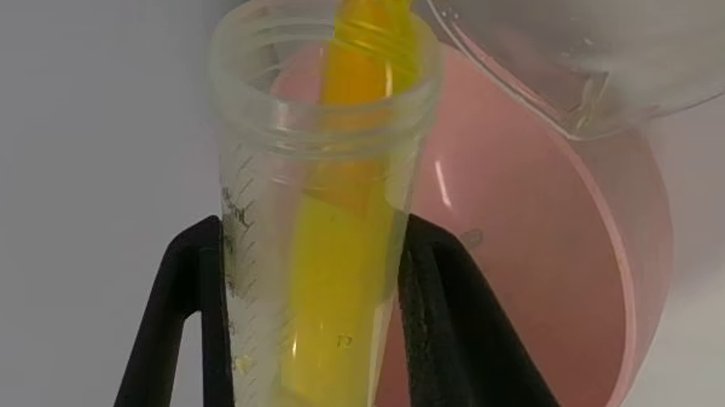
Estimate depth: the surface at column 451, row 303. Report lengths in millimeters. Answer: 111mm.
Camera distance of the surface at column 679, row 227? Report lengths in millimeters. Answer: 277mm.
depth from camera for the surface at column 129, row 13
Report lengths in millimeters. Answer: 317mm.
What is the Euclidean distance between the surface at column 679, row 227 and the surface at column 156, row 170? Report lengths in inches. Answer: 8.1in.
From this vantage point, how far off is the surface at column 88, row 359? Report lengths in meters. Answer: 0.321m.
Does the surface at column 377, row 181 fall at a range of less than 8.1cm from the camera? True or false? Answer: False.
